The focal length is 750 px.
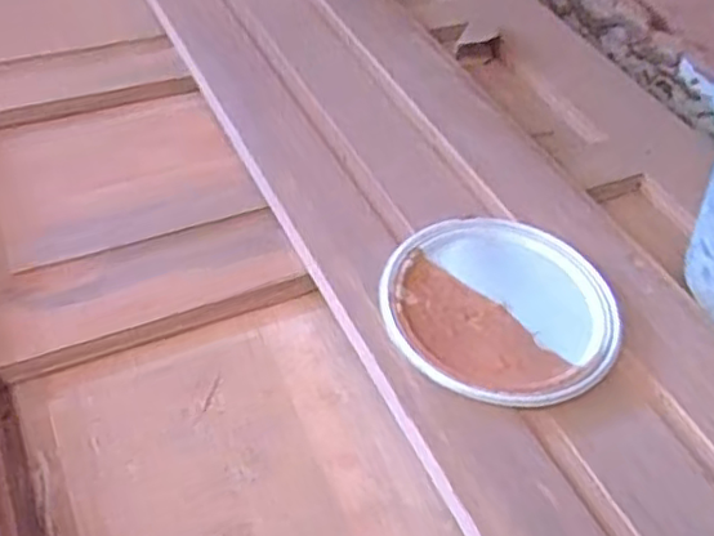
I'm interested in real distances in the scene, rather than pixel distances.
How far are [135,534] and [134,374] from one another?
0.126 metres

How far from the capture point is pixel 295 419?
53.9cm

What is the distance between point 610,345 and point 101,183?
45.4cm

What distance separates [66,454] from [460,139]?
452mm

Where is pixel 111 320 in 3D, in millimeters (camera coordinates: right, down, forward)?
(-188, 40, 576)

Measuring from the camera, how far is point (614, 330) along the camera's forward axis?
56.3cm

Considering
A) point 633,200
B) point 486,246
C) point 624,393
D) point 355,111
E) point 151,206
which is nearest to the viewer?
point 624,393

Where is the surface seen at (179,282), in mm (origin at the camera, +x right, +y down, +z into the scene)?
(-143, 12, 610)

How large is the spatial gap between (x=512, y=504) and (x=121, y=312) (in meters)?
0.320

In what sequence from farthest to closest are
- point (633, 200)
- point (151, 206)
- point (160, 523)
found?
point (633, 200)
point (151, 206)
point (160, 523)

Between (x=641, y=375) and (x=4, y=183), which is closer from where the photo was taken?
(x=641, y=375)

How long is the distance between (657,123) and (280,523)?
0.803 meters

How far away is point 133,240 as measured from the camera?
0.643m

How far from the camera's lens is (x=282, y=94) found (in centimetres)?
91.3

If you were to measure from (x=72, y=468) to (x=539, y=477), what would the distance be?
30.6 centimetres

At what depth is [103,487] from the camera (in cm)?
49.2

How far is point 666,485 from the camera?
0.481m

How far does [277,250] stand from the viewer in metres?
0.633

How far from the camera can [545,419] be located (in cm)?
51.1

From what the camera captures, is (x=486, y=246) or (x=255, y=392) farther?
(x=486, y=246)

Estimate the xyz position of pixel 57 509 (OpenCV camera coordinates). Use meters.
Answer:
(-0.192, 0.155, 0.482)

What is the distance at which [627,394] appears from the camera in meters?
0.526
